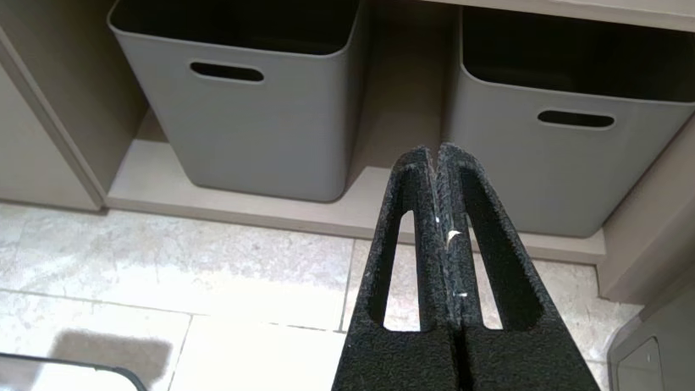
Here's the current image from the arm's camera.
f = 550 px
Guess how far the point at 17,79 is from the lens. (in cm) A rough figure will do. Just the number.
62
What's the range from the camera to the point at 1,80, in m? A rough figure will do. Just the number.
0.61
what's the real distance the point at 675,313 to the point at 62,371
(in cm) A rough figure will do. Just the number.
60
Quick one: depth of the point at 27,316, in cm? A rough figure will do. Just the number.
77
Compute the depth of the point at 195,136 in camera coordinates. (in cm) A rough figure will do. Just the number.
72
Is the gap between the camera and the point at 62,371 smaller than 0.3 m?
no
